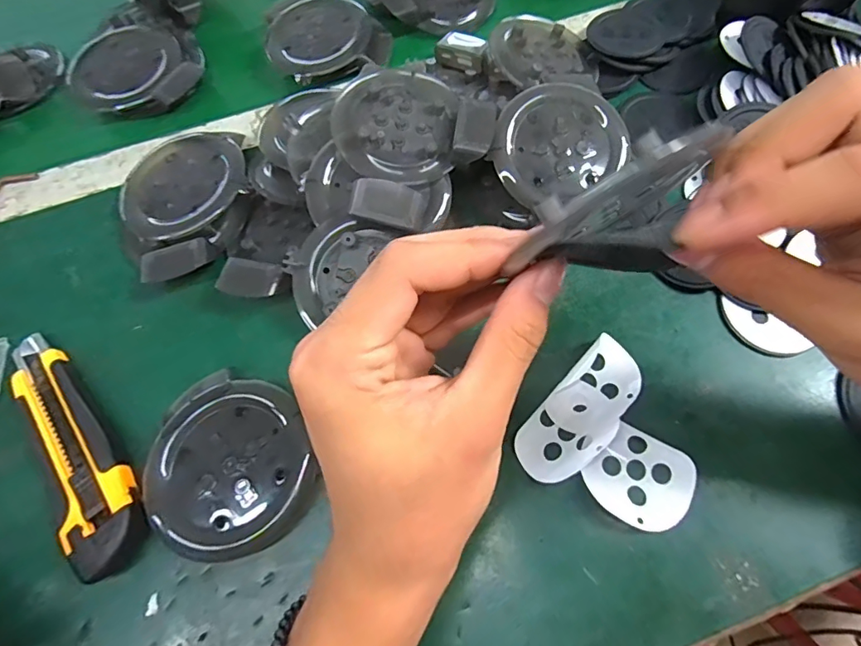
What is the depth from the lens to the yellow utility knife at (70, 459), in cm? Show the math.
Edges: (37, 334), (112, 575)
Actual span parallel to the image plane ≈ 14.6 cm
Span in the image = √((112 − 37)² + (575 − 334)²) = 252 px
Focal length ≈ 490 px
Distance from the camera = focal length × actual span / span in the image = 490 × 14.6 / 252 = 28.4 cm
